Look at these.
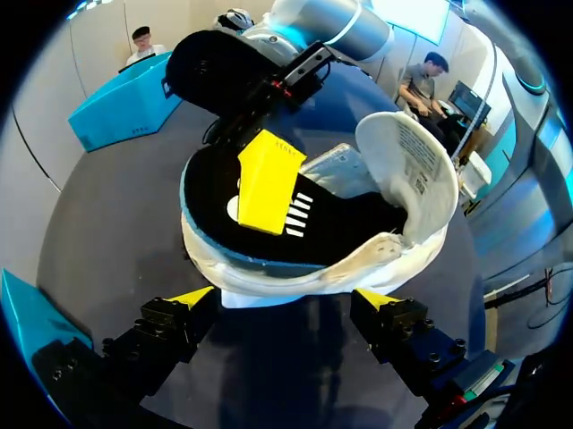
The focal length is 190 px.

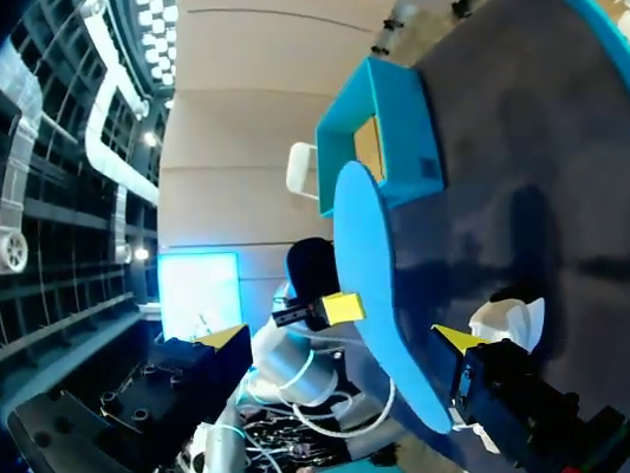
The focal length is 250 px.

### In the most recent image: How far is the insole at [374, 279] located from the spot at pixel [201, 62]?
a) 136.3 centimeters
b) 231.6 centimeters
b) 231.6 centimeters

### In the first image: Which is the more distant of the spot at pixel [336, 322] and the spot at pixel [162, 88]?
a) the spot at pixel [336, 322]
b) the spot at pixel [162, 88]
b) the spot at pixel [162, 88]

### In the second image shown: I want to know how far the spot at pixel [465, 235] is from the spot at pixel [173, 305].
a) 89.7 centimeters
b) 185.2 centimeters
b) 185.2 centimeters

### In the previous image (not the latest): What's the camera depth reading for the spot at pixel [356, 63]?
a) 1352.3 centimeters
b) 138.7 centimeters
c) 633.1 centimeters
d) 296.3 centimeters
b) 138.7 centimeters

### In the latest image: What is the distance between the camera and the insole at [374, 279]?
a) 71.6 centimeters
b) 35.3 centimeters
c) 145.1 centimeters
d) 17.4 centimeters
d) 17.4 centimeters

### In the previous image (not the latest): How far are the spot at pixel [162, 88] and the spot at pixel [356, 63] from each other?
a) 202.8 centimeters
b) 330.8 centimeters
a) 202.8 centimeters

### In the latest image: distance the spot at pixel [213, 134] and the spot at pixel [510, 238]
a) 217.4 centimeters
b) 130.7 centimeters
a) 217.4 centimeters

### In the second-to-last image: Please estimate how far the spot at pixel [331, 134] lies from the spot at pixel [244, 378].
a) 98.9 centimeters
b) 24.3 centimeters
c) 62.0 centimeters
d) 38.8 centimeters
d) 38.8 centimeters

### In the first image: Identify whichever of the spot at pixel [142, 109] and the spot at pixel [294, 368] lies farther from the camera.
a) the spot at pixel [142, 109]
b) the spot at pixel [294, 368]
a) the spot at pixel [142, 109]

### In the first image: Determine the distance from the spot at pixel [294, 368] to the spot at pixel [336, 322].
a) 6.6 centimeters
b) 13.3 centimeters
a) 6.6 centimeters

